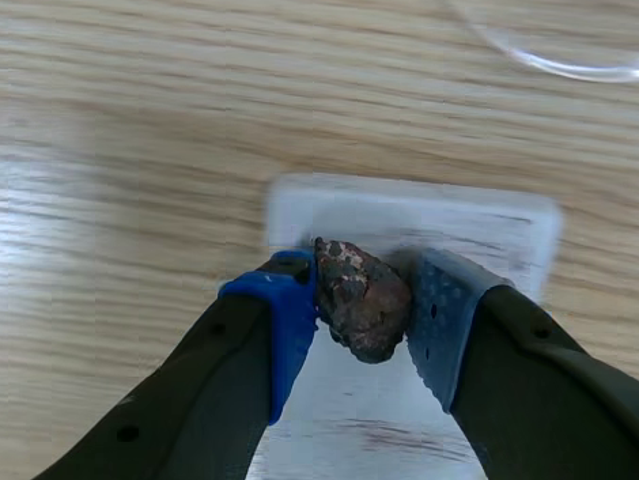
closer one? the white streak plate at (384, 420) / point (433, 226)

Point (433, 226) is nearer the lens.

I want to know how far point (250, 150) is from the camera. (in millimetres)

Its depth is about 121 mm.

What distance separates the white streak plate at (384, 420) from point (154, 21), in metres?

About 0.108 m.

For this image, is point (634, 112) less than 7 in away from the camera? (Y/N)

Y

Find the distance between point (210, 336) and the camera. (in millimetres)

98 mm.

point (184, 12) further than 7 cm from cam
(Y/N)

Y

